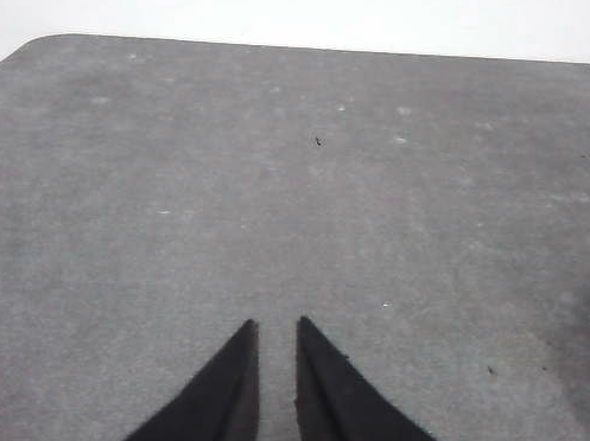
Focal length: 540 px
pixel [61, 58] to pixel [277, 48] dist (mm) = 267
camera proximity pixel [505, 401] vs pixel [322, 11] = pixel [505, 401]
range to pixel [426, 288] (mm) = 322
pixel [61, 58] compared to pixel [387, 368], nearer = pixel [387, 368]
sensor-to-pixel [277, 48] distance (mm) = 706
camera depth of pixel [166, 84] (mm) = 568
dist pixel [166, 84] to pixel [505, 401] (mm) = 451
